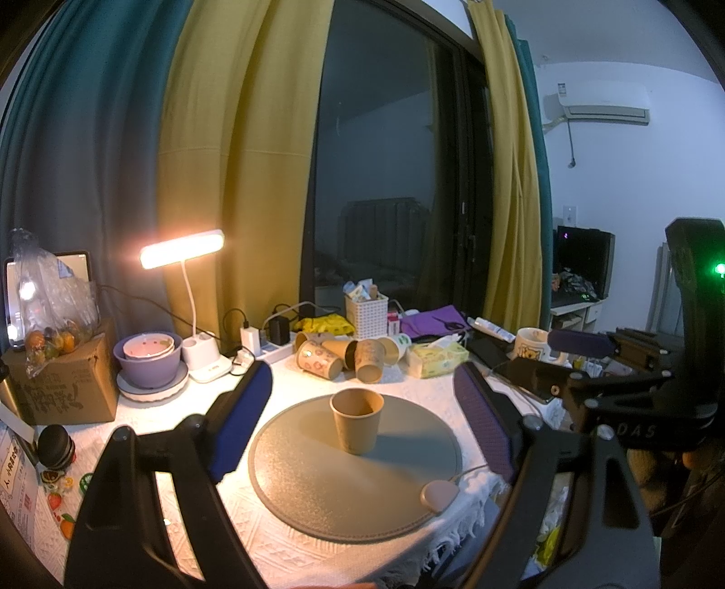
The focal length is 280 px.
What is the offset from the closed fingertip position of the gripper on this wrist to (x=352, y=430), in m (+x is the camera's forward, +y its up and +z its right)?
(0.208, -0.147, -0.011)

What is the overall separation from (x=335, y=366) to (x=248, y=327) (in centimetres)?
23.5

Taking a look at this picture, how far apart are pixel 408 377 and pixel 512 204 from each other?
1024 mm

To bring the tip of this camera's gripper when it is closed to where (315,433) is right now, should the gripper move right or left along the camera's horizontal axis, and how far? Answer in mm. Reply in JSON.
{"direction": "left", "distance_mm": 73}

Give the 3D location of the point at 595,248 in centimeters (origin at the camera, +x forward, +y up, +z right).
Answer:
(134.2, 30.0, 156.1)

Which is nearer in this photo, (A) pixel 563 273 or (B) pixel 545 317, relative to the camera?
(B) pixel 545 317

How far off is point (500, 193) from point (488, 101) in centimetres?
53.7

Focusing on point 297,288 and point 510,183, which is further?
point 510,183

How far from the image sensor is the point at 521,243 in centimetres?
114.6

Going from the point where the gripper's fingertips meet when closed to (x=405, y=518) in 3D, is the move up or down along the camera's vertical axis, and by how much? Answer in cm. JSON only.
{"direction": "down", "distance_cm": 22.9}

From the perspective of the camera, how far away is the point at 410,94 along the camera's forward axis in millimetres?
1075

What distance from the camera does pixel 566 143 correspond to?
1.578m

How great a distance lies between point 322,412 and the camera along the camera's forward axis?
460mm

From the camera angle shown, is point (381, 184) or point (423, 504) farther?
point (381, 184)

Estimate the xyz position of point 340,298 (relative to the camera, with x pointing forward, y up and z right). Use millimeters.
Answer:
(901, -16, -69)

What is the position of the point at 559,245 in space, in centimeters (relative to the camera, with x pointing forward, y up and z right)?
(166.7, 35.9, 147.8)

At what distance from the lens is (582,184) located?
1562 millimetres

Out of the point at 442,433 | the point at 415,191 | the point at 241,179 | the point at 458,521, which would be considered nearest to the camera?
the point at 458,521

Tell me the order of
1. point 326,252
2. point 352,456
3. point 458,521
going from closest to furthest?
point 458,521 → point 352,456 → point 326,252

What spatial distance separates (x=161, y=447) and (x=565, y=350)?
0.829ft

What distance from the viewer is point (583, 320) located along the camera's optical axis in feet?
4.416

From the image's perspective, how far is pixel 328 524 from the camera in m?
0.234

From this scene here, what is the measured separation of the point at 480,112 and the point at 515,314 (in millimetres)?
1053

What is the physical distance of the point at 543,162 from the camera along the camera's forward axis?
1079 millimetres

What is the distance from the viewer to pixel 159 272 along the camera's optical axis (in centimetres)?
48.0

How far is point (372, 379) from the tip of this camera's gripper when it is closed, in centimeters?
45.2

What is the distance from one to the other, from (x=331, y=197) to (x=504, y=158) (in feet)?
2.766
